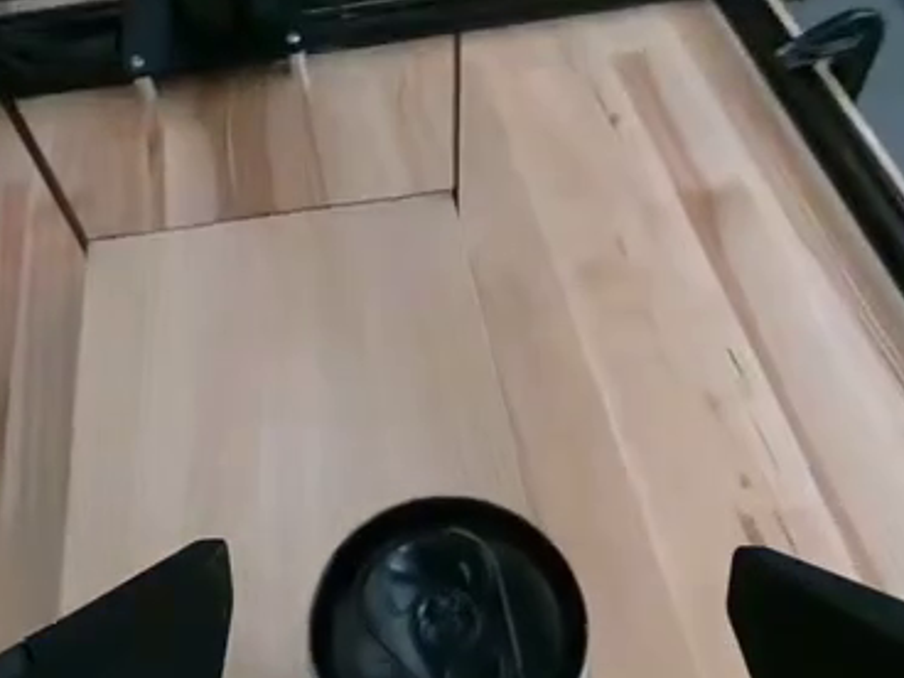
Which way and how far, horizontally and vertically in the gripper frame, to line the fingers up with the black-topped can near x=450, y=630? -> 0.6 cm left; 3.4 cm down.
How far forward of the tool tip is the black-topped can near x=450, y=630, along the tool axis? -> 3.6 cm.
